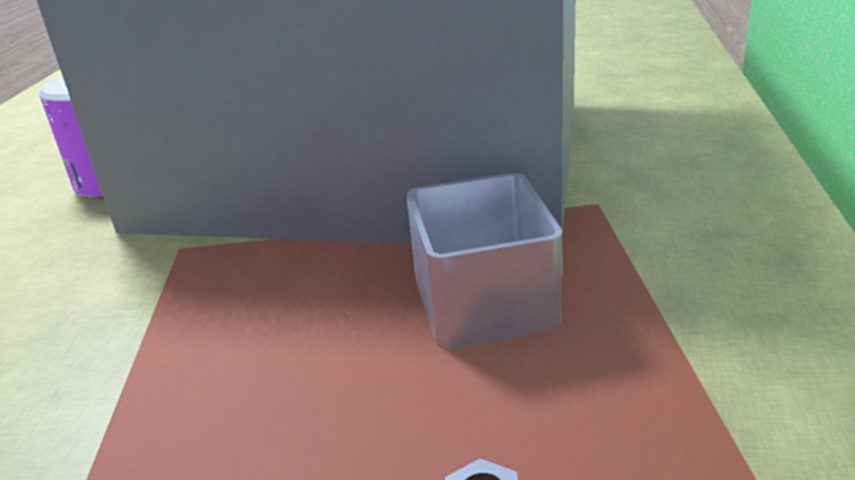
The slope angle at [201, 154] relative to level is 90 degrees.
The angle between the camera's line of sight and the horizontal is 31 degrees.
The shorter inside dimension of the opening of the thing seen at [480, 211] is 85 millimeters.
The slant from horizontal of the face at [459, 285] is 90 degrees.
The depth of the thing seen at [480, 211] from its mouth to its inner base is 72 millimeters.
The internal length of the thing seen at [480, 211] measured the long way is 96 millimeters.
